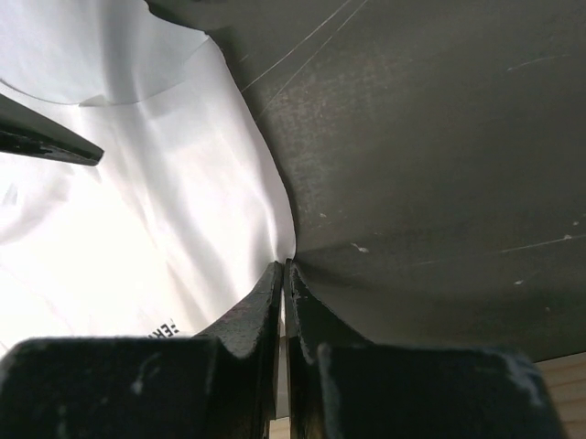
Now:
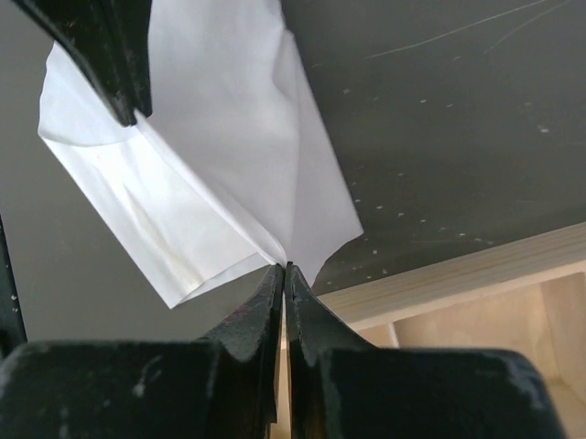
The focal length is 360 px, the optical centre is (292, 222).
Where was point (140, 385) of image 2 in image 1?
on the gripper
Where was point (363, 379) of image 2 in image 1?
on the gripper
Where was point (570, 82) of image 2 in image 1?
[377, 172]
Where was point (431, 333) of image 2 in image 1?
out of view
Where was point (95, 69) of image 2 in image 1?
moved
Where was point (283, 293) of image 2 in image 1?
on the gripper
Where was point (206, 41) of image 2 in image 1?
out of view
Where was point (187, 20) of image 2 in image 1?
out of view
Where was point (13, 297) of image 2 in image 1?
out of view
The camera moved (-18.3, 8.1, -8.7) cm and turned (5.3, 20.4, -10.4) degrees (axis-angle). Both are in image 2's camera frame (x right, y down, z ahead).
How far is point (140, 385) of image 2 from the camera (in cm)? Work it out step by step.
In image 1: it moves with the camera, so can't triangulate
Estimated depth ≈ 3.1 cm
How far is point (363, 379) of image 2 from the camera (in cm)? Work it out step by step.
In image 1: it moves with the camera, so can't triangulate
Estimated depth ≈ 3.2 cm
